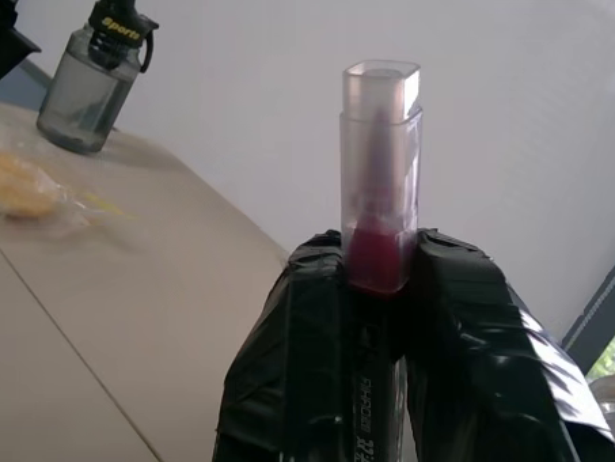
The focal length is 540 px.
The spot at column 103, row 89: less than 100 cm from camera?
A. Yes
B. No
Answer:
A
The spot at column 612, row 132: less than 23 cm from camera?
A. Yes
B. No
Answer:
B
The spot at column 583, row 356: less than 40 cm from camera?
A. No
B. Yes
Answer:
A
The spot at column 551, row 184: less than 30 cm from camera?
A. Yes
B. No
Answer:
B
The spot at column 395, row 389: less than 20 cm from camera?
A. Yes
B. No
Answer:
A
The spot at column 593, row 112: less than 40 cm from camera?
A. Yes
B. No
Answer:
B
